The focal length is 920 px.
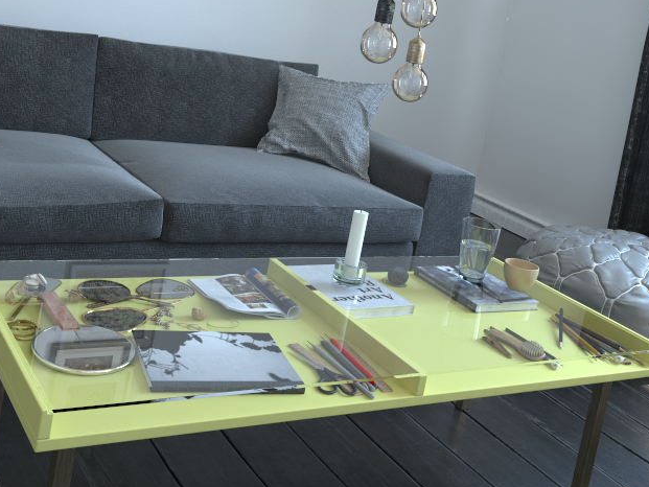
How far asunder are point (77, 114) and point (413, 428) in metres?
1.61

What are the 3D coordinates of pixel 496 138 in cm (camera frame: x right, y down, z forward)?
(89, -54, 474)

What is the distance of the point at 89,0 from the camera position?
3.52m

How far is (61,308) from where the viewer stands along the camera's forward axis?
36.7 ft

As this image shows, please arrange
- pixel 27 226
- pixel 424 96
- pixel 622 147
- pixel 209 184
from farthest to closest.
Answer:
1. pixel 424 96
2. pixel 622 147
3. pixel 209 184
4. pixel 27 226

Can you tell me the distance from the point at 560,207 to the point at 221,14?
185 centimetres

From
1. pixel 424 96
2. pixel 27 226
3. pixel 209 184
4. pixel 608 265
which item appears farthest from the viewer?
pixel 424 96

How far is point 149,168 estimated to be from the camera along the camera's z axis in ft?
9.75

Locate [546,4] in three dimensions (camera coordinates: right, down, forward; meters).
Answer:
(1.10, -1.17, 4.42)

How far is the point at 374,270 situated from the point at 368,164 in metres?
8.70

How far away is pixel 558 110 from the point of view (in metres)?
4.38

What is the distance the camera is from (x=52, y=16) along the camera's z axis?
347cm

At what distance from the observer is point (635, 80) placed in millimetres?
3995

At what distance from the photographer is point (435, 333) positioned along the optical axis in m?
11.0

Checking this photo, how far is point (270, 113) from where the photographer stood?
142 inches

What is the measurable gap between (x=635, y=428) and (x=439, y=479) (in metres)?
0.77

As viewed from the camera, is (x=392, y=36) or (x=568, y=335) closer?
(x=392, y=36)

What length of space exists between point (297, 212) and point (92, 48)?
1.00 meters

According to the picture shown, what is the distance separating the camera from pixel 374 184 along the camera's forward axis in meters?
3.47

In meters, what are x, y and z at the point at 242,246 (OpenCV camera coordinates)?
(-0.25, 0.01, 2.90)

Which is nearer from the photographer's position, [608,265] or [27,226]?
[27,226]

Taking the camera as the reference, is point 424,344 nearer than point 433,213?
No

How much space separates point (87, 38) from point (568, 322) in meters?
8.42
